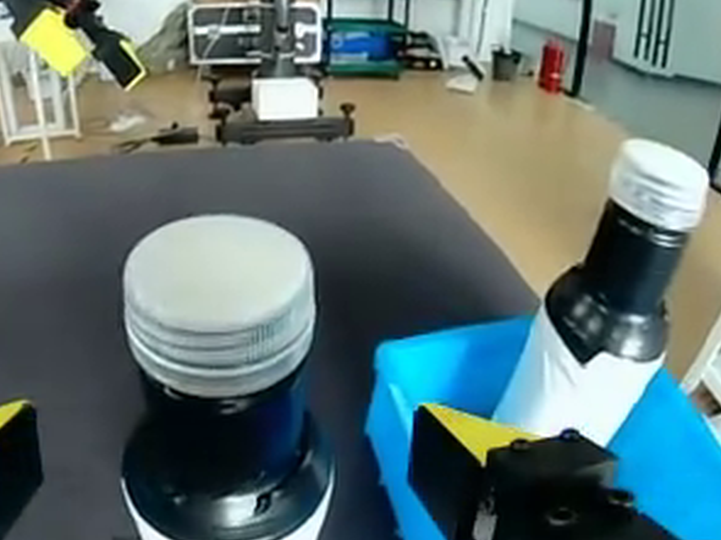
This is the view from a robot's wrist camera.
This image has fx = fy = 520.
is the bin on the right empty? No, there's a bottle in it.
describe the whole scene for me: A dark bottle with a white screw cap stands by a dark tabletop, and a similar one leans in a blue bin on the right. Black and yellow gripper fingers show at the edges. Behind the table is a workshop-like room with a tan floor, some equipment and a red extinguisher-like cylinder.
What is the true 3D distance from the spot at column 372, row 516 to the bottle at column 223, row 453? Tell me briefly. Straight line: 18.0 cm.
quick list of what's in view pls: Two capped bottles, blue bin, dark table, black and yellow gripper parts, red cylinder, background equipment.
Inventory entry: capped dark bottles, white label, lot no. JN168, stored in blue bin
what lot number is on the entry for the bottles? The lot number is JN168.
